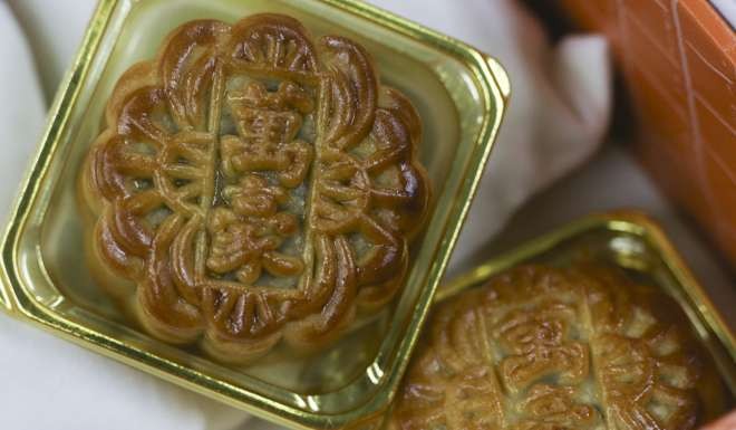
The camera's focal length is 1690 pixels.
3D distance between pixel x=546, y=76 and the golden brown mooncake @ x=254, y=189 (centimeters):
10.3
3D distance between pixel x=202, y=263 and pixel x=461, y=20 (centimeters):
9.8
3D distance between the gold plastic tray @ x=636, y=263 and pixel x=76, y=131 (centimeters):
13.7
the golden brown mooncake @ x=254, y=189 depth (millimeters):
356
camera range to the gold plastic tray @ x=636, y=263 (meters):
0.406
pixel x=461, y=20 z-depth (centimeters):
40.9
